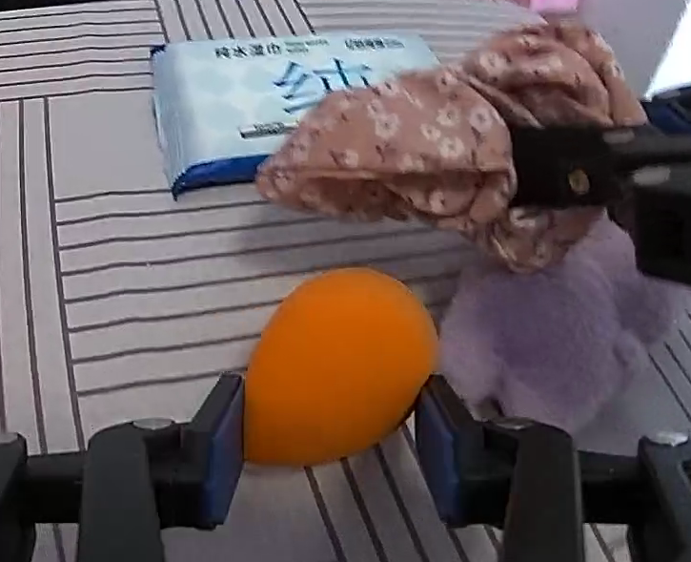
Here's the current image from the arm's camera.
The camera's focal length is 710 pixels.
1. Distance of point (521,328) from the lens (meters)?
Roughly 0.200 meters.
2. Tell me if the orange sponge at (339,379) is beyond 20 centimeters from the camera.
No.
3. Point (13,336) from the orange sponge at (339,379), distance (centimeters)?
The distance is about 10.4 centimeters.
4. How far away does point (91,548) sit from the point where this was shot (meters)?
Point (91,548) sits about 0.071 meters away.
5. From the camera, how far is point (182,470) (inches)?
Close to 4.2 inches.
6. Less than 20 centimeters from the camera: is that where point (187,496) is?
Yes.
